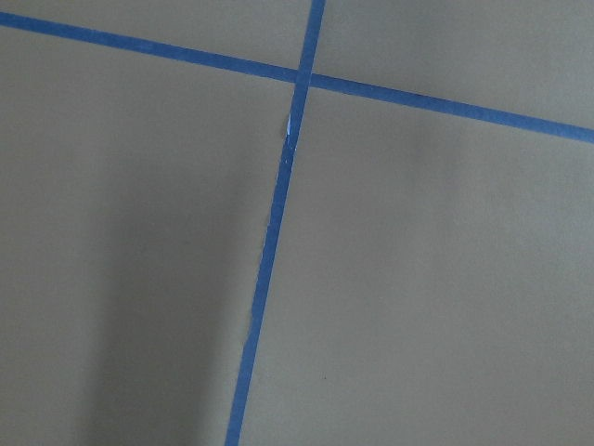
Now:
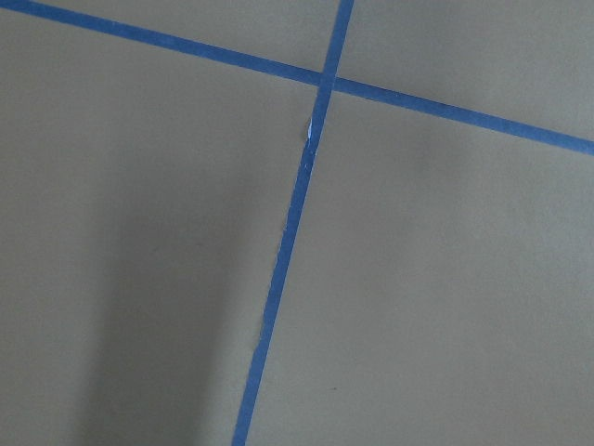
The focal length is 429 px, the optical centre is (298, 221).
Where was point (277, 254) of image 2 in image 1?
[262, 249]
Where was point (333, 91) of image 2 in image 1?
[310, 87]
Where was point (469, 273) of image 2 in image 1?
[451, 260]
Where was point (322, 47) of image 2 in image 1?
[297, 45]
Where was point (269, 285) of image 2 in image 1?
[256, 280]
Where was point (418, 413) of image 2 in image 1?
[407, 398]
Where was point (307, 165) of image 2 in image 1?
[288, 161]
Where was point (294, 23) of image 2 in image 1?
[268, 23]
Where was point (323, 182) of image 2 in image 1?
[304, 177]
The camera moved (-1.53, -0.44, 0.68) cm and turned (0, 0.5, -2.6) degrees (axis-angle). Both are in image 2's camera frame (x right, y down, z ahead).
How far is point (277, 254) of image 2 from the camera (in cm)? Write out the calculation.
Same point in image 1: (262, 249)
Lens distortion: small
With the camera's turn undone = (262, 249) rotated by (0, -0.5, 2.6) degrees = (257, 247)
Disparity in x = 257 - 277 = -20 px
Pixels from centre = 257 - 298 = -41 px
Depth = (focal length · move right - pixels from centre · move ahead) / disparity = (429 · (-1.53) - (-41) · 0.68) / (-20) = (-656.37 - (-27.88)) / (-20) = -628.49 / (-20) = 31.4 cm
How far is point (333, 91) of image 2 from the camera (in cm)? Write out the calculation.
Same point in image 1: (310, 87)
Lens distortion: small
With the camera's turn undone = (310, 87) rotated by (0, -0.5, 2.6) degrees = (312, 88)
Disparity in x = 312 - 333 = -21 px
Pixels from centre = 312 - 298 = 14 px
Depth = (focal length · move right - pixels from centre · move ahead) / disparity = (429 · (-1.53) - 14 · 0.68) / (-21) = (-656.37 - 9.52) / (-21) = -665.89 / (-21) = 31.7 cm
